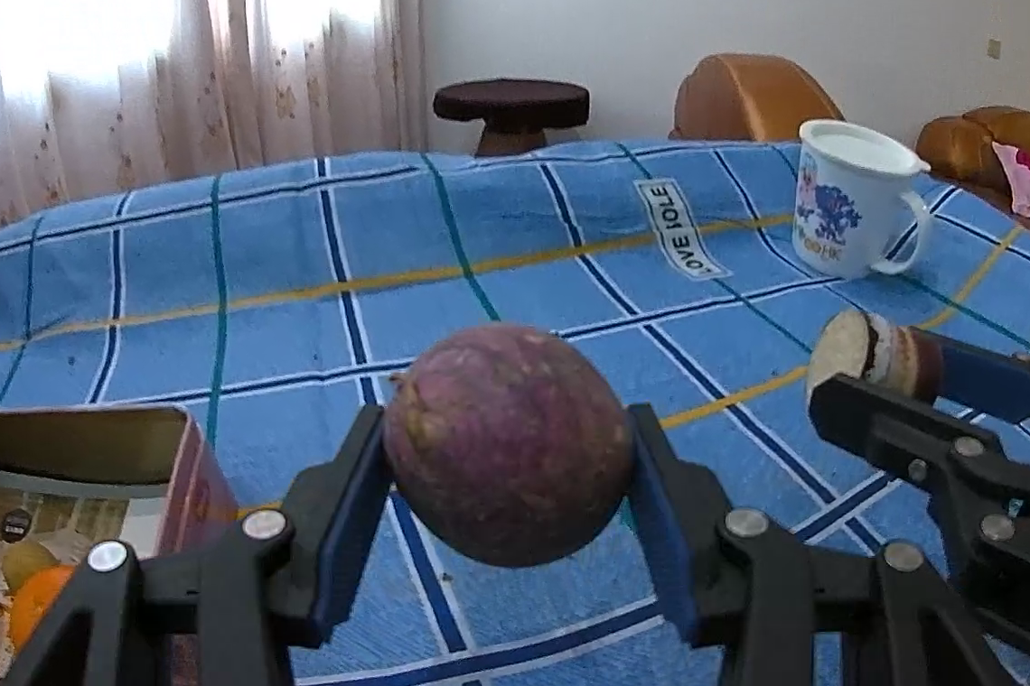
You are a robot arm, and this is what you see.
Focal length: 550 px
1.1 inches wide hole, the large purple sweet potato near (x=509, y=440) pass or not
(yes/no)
no
